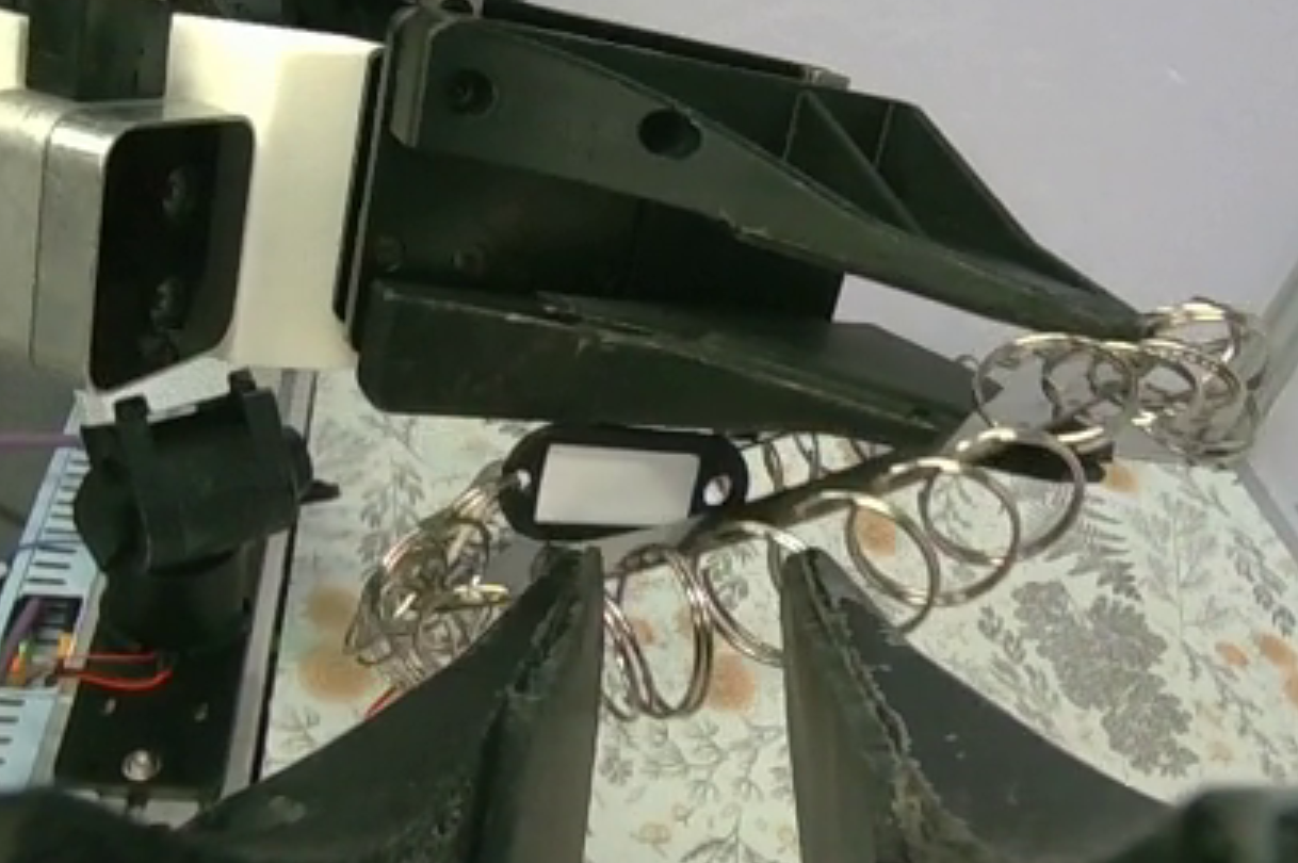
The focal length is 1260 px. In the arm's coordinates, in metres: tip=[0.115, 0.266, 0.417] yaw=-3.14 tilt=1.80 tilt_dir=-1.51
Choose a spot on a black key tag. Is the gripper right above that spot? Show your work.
Black key tag: at (580, 481)
Spot straight below the gripper: below the image
Offset right in the image ≈ -0.012 m
Offset up in the image ≈ 0.061 m
Image right, in the arm's axes = (cos(yaw), sin(yaw)) = (cos(-3.14), sin(-3.14)) = (-1.000, -0.002)
Image up, in the arm's axes = (-sin(yaw), cos(yaw)) = (0.002, -1.000)
Move = offset right · image right + offset up · image up = -0.012 · (-1.000, -0.002) + 0.061 · (0.002, -1.000) = (0.012, -0.061) m
Target = tip + move = (0.115, 0.266) + (0.012, -0.061) = (0.127, 0.205) m
Length of the move = √(0.012² + (-0.061)²) = 0.062 m
Lined up (within 0.02 m)? 0.062 ≥ 0.02, so no
